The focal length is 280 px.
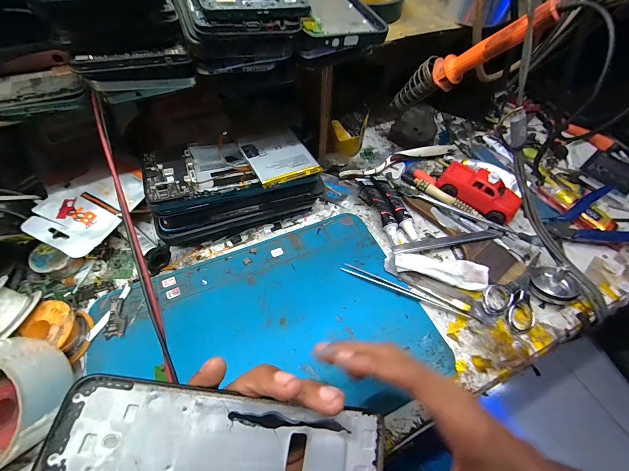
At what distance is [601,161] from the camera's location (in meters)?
0.410

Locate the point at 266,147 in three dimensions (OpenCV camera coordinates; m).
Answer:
(-0.049, -0.090, 0.293)

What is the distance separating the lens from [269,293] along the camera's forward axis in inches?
11.33

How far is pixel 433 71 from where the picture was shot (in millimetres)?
318

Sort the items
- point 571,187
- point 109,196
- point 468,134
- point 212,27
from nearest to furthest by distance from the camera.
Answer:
point 212,27 < point 109,196 < point 571,187 < point 468,134

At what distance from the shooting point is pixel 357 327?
0.270 m

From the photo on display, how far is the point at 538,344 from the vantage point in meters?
0.266

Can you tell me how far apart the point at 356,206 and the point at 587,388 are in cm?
127.0

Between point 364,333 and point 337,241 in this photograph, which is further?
point 337,241

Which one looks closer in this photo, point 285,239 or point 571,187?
point 285,239

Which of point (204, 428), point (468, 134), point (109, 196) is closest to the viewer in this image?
point (204, 428)

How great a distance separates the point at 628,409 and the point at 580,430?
170 millimetres

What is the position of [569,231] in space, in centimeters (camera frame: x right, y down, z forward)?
(29.2, -0.5, 32.6)

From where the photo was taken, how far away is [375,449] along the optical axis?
0.166 meters

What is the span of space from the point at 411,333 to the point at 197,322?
0.201 metres

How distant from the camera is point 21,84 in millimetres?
212

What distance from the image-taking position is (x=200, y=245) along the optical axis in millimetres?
320

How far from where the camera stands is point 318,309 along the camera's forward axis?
27.9cm

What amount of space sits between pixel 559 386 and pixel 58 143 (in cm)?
153.1

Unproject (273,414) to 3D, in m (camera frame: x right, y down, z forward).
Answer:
(-0.021, 0.093, 0.147)

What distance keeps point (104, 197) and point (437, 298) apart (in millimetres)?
356

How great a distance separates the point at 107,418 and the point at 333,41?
0.869 feet
